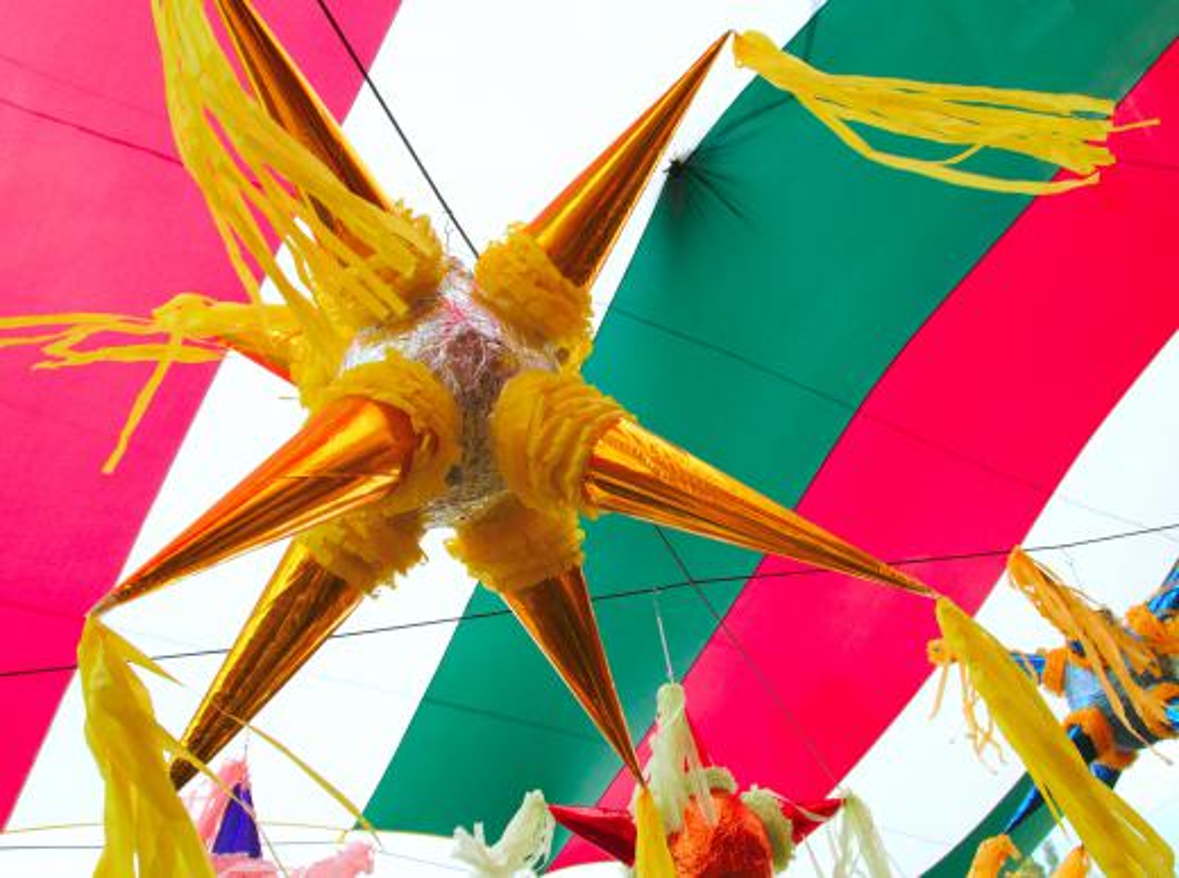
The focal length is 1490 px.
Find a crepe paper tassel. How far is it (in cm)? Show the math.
Location: (946, 119)
Edges: (738, 64), (1109, 155)
Size in the image = sqrt((1109 - 738)^2 + (155 - 64)^2) = 382 px
Actual size ≈ 31.8 cm
Depth = focal length * actual size / size in the image = 1490 * 31.8 / 382 = 124.0 cm
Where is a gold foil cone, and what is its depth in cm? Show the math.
Location: (713, 507)
Edges: (590, 457), (930, 593)
Size in the image = sqrt((930 - 590)^2 + (593 - 457)^2) = 366 px
Actual size ≈ 31.2 cm
Depth = focal length * actual size / size in the image = 1490 * 31.2 / 366 = 127.0 cm
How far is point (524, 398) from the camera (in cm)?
124.2
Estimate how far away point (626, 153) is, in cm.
137.6
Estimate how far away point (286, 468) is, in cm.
114.5
